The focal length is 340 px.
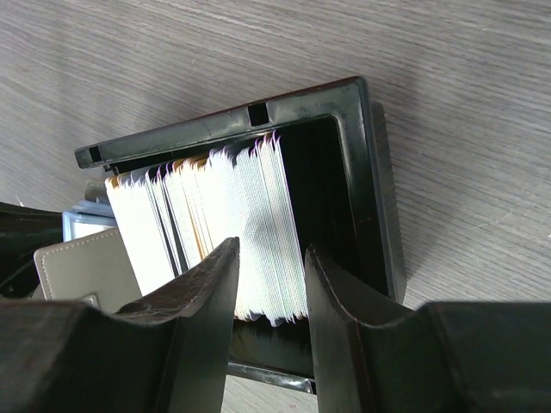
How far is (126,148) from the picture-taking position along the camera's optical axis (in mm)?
162

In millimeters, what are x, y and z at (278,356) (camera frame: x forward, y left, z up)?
(162, -1, -73)

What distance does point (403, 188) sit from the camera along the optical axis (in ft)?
0.566

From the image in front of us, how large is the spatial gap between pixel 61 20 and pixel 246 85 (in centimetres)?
16.3

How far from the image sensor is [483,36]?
139 millimetres

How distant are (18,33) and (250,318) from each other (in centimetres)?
29.3

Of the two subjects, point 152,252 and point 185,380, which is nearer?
point 185,380

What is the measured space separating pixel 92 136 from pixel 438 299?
0.276 m

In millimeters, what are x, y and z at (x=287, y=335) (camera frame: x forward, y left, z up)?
(167, -6, -64)

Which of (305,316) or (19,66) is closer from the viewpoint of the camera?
(305,316)

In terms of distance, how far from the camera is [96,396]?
3.7cm

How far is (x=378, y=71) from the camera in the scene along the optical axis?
161 millimetres

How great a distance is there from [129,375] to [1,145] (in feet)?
1.304

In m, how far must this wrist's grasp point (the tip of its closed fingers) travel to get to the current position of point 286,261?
0.010

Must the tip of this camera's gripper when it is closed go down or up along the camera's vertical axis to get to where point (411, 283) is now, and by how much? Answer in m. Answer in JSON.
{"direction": "down", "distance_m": 0.025}

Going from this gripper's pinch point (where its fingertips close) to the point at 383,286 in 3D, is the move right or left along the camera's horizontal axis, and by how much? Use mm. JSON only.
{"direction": "right", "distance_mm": 41}

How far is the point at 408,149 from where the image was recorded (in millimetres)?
165

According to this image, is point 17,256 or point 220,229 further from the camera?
point 17,256

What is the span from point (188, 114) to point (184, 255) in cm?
9.8

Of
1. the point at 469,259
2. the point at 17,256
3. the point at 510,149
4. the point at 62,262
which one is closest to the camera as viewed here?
the point at 510,149

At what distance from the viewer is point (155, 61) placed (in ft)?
0.715

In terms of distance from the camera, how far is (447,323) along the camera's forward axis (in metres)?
0.033

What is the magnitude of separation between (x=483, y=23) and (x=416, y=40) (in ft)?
0.085

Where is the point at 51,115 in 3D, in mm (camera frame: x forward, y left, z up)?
(285, 193, 77)

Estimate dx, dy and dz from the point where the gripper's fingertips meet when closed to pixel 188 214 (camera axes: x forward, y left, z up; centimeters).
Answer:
(1.2, 4.0, 1.4)

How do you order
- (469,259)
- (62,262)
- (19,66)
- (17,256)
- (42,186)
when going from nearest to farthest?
(469,259) < (62,262) < (17,256) < (19,66) < (42,186)

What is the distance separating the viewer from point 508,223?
0.513 feet
